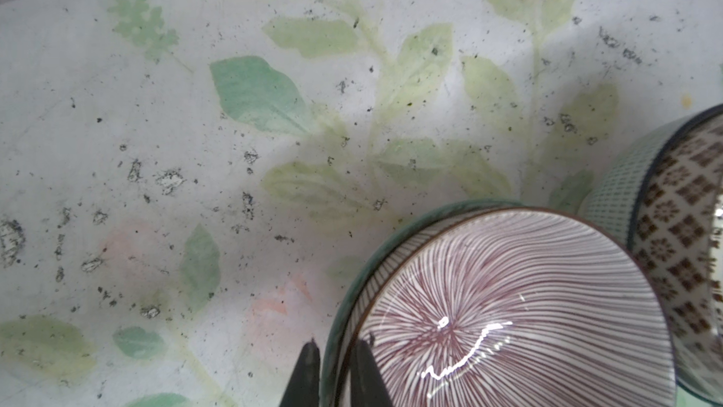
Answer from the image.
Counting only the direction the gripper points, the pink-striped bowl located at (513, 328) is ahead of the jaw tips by 3.0 centimetres.
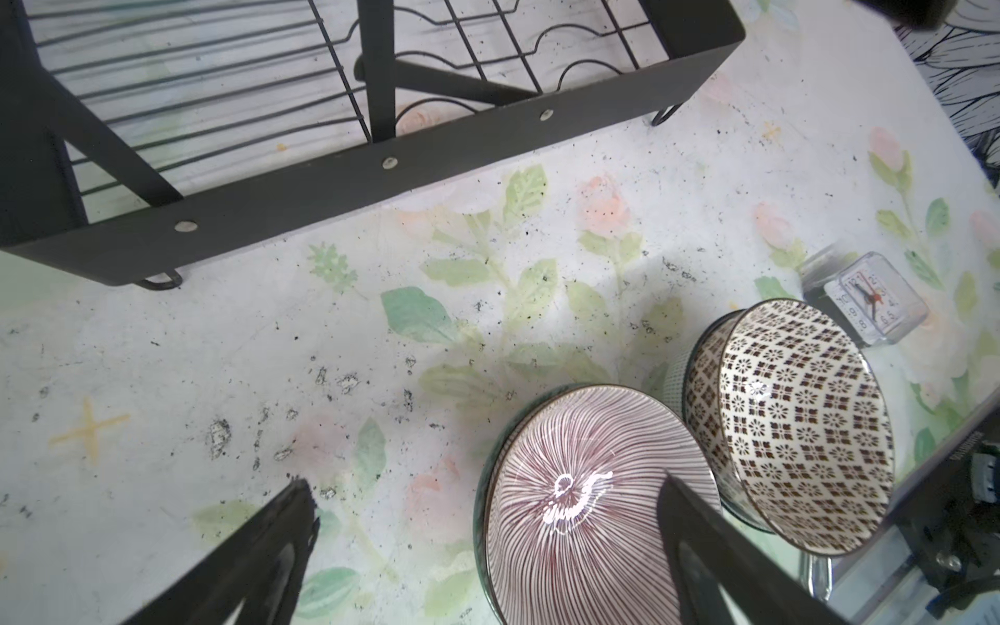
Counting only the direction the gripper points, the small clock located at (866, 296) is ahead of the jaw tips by 18.2 centimetres.
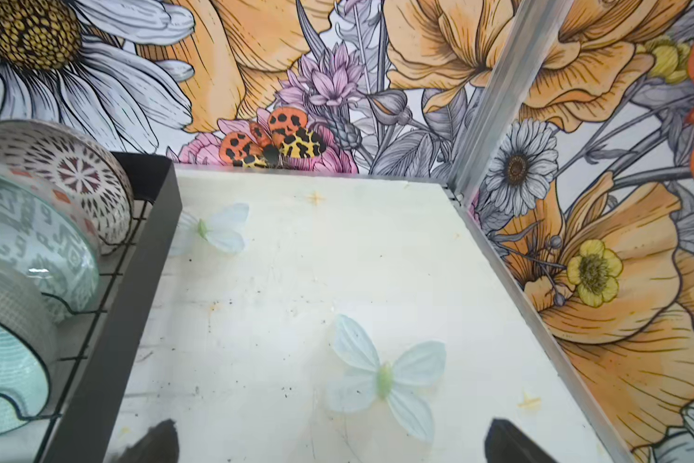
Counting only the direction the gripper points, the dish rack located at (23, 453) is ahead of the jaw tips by 5.2 centimetres.
